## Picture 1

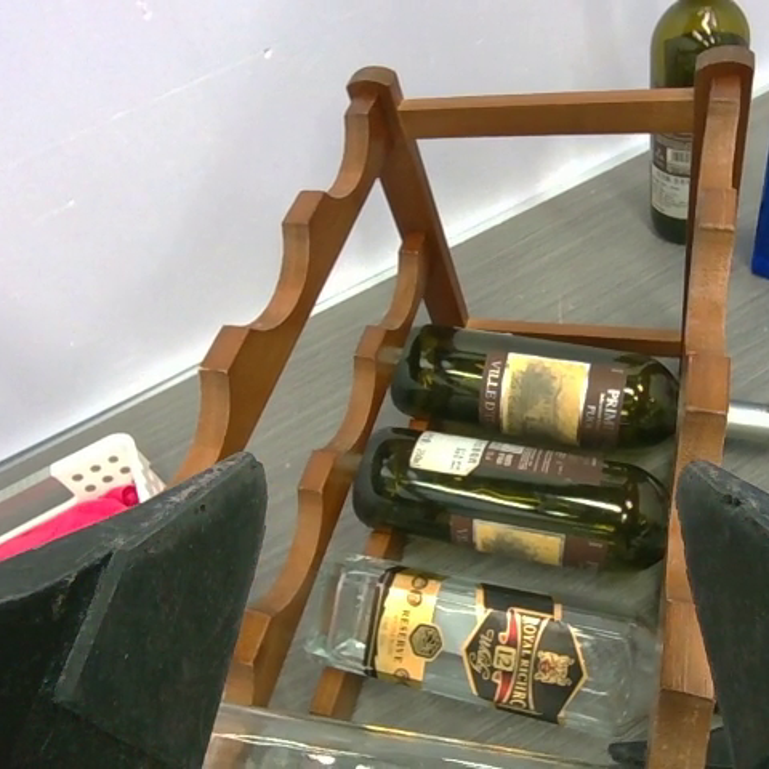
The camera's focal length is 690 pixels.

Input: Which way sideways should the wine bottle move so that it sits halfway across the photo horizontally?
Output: Left.
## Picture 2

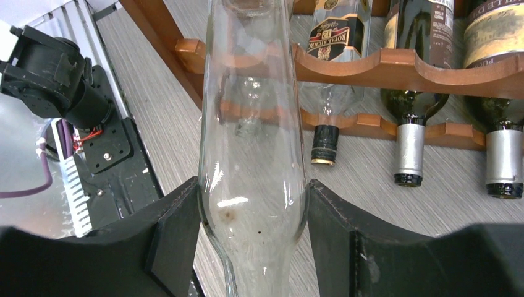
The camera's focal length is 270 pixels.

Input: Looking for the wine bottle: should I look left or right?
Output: Right.
